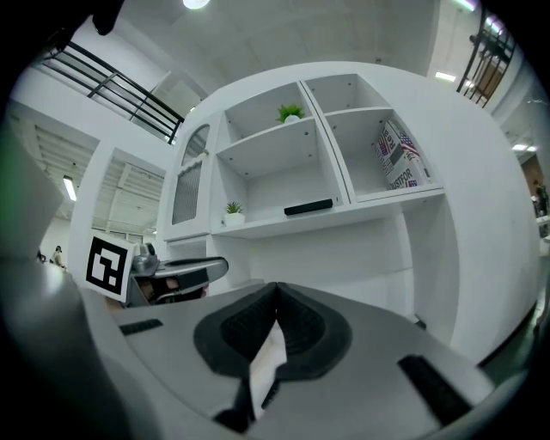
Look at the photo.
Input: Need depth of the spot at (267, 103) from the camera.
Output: About 537 millimeters from the camera.
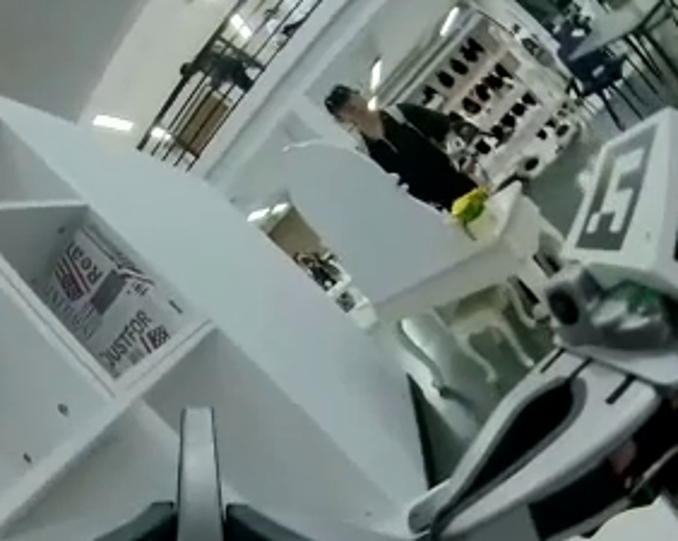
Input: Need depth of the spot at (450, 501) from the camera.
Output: About 153 millimeters from the camera.
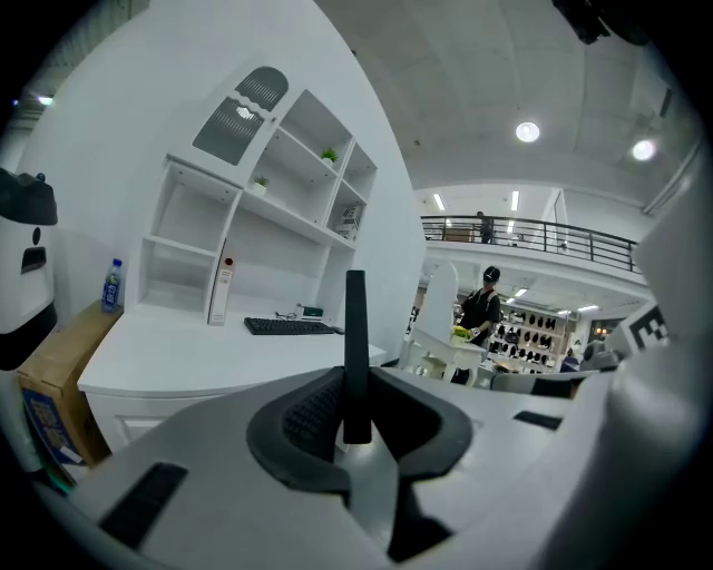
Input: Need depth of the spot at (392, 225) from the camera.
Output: About 1784 millimeters from the camera.
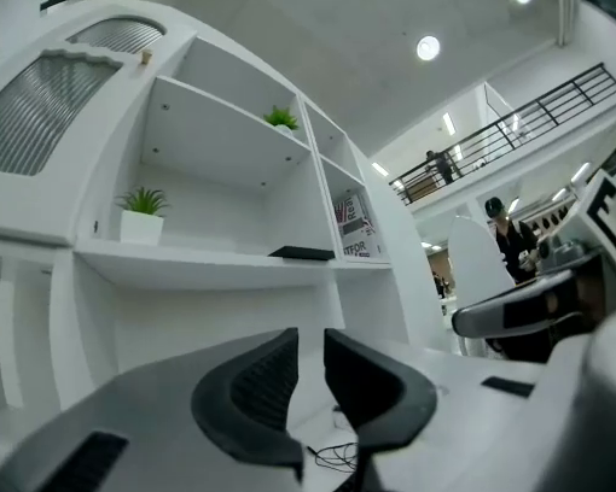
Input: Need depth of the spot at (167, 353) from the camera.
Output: About 305 millimeters from the camera.
